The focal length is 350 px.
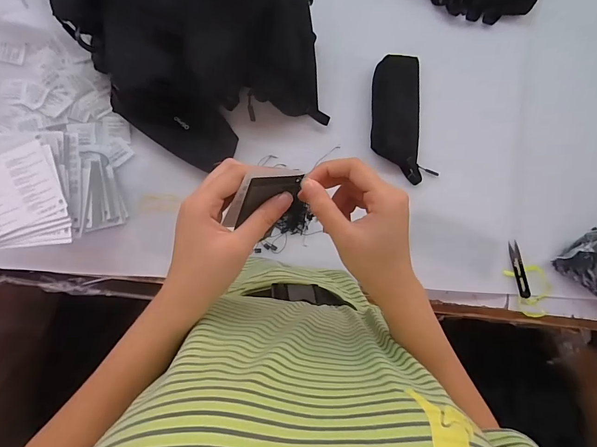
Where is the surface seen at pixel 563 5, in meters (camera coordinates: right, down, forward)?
(0.768, -0.634, 0.931)

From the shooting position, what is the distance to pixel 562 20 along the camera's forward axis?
36.92 inches

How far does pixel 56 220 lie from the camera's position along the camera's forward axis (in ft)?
1.492

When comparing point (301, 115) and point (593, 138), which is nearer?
point (301, 115)

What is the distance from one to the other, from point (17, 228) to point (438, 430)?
0.498m

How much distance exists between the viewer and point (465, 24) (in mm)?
636

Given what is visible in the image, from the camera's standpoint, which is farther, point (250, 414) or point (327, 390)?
point (327, 390)

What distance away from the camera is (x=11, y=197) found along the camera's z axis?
0.455 meters

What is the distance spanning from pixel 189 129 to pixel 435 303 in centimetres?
51.6

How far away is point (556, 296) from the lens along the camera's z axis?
63.7 cm

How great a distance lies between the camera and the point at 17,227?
1.497ft

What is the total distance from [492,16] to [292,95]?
0.427 metres

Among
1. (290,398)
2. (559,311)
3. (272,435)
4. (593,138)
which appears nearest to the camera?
(272,435)

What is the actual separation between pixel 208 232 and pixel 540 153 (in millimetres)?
1127

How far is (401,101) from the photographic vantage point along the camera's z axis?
1.939ft

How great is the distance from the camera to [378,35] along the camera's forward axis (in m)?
0.640

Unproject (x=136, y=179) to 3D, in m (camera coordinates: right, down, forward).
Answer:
(-0.259, -0.073, 0.594)

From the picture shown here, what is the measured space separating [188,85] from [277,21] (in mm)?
156

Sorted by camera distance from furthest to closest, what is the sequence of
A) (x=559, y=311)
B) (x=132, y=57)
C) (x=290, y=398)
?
(x=559, y=311), (x=132, y=57), (x=290, y=398)

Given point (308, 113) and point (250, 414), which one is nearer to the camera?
point (250, 414)

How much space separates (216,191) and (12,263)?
19.30 inches

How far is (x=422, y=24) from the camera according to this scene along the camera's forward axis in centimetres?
64.0

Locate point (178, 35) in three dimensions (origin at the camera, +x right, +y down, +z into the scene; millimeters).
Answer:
(-153, -242, 457)
